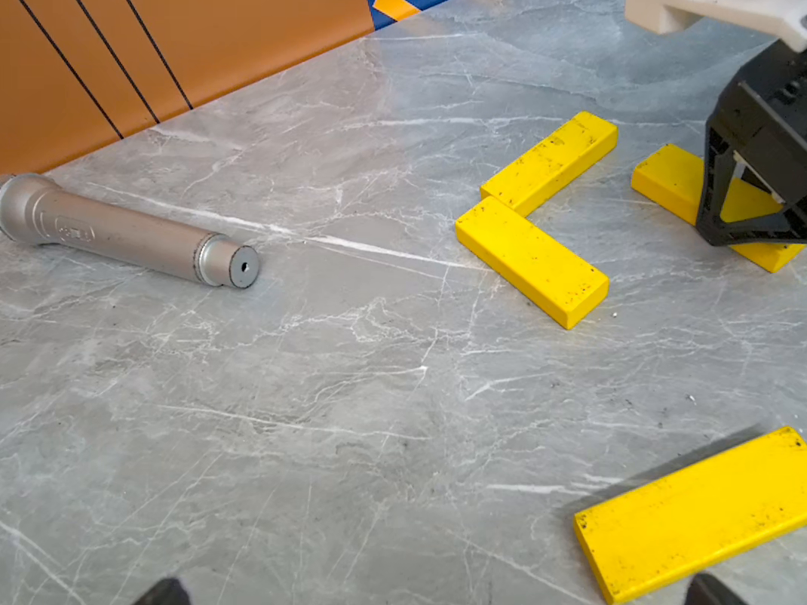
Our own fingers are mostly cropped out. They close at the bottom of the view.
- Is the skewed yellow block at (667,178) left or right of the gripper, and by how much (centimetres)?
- Right by 12.8 cm
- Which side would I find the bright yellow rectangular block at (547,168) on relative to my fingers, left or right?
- Right
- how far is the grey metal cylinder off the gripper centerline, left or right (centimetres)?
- Left by 28.5 cm
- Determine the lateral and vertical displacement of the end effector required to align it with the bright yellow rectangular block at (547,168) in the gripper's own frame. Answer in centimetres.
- Right by 6.5 cm, up by 2.3 cm
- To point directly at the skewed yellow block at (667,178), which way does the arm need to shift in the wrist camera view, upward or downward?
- Up
